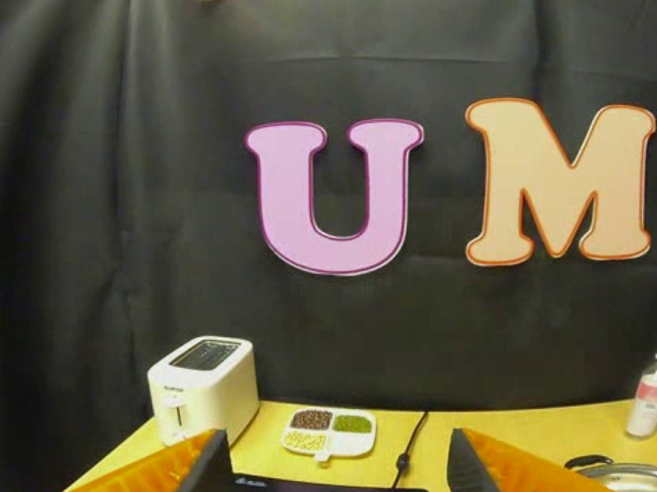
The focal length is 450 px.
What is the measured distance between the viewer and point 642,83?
1.966 feet

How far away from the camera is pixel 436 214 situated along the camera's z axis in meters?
0.719

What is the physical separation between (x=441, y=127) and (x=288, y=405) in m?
0.647

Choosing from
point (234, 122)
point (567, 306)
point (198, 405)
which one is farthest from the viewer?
point (234, 122)

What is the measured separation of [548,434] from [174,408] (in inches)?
24.77

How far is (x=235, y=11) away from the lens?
74.9 centimetres

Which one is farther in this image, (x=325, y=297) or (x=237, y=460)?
(x=325, y=297)

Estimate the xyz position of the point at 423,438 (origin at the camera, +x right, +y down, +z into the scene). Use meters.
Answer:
(0.160, 0.375, 0.675)

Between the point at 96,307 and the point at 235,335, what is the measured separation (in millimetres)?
295

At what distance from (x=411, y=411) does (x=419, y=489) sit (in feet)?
1.049

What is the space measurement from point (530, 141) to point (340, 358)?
1.807ft

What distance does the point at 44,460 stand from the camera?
61.7 cm

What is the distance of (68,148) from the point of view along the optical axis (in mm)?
725

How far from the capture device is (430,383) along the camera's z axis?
0.769 metres

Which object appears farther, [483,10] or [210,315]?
[210,315]

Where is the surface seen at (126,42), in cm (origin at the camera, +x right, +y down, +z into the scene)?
(-45.1, -50.8, 80.6)

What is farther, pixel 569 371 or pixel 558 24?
pixel 569 371

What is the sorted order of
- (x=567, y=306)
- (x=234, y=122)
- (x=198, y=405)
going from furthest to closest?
1. (x=234, y=122)
2. (x=567, y=306)
3. (x=198, y=405)

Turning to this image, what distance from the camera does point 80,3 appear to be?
2.232 ft

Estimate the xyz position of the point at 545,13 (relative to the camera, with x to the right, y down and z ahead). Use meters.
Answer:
(0.387, -0.475, 0.619)

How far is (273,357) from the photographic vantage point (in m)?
0.830

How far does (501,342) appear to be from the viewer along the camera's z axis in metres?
0.729

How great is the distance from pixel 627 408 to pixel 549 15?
873mm
